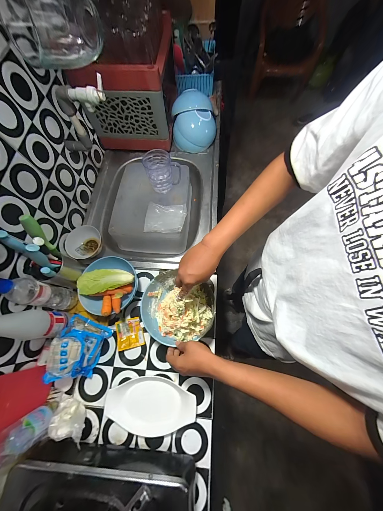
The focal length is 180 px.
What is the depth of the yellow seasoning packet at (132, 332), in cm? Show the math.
Opposite edges: (125, 319), (132, 348)
Real span ≈ 9.4 cm
Span in pixels = √((132 - 125)² + (348 - 319)²) = 30 px
Depth = focal length × real span / span in pixels = 180 × 9.4 / 30 = 56.4 cm
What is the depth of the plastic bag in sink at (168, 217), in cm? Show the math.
Opposite edges: (145, 217), (185, 217)
Real span ≈ 14.3 cm
Span in pixels = 185 - 145 = 40 px
Depth = focal length × real span / span in pixels = 180 × 14.3 / 40 = 64.3 cm
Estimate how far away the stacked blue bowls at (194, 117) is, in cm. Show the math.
Opposite edges: (194, 89), (194, 153)
Real span ≈ 26.9 cm
Span in pixels = 153 - 89 = 64 px
Depth = focal length × real span / span in pixels = 180 × 26.9 / 64 = 75.7 cm
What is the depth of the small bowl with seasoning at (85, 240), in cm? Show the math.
Opposite edges: (64, 242), (101, 242)
Real span ≈ 12.7 cm
Span in pixels = 101 - 64 = 37 px
Depth = focal length × real span / span in pixels = 180 × 12.7 / 37 = 61.8 cm
